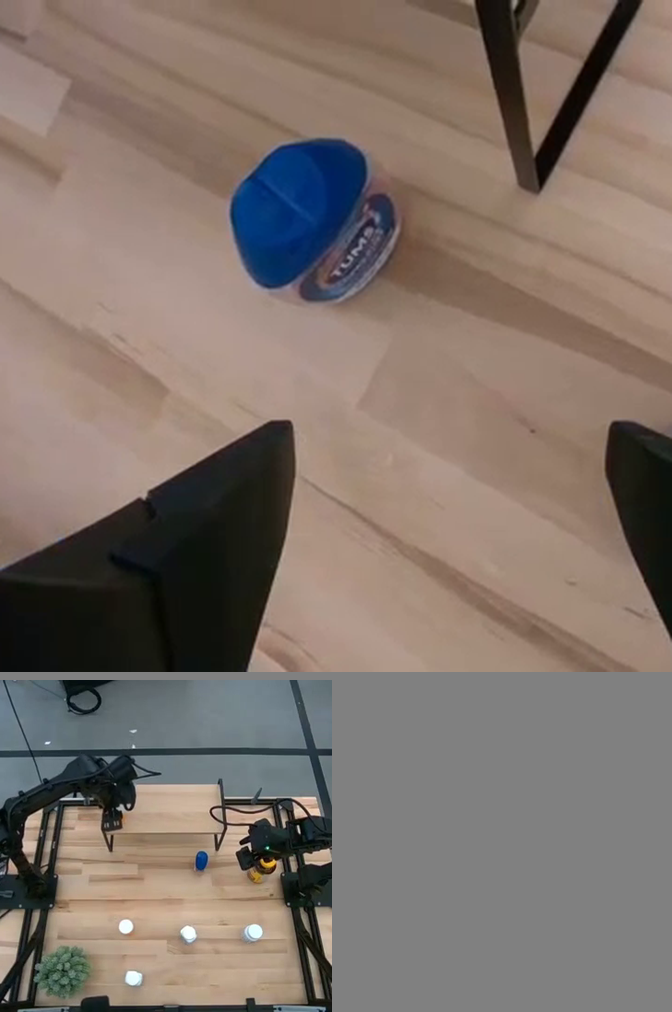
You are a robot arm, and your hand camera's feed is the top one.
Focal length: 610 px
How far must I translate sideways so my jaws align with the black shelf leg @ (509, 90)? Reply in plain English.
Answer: Around 1.0 in to the right.
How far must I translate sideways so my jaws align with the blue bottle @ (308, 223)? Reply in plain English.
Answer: Around 1.9 in to the left.
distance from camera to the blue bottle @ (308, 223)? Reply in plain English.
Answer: Somewhere near 9.5 in.
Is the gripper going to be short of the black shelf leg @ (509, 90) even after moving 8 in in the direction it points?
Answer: No.
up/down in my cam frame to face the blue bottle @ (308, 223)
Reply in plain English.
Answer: The answer is up.
